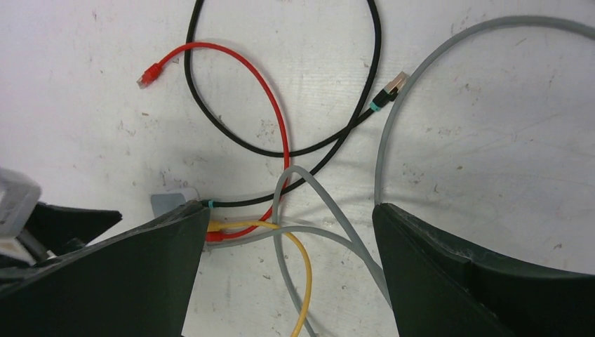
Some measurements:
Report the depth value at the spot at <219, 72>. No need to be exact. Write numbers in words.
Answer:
Thirty-six centimetres.
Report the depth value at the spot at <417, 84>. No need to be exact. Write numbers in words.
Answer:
Twenty-nine centimetres.
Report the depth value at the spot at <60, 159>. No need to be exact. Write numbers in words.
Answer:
Fifty-two centimetres.
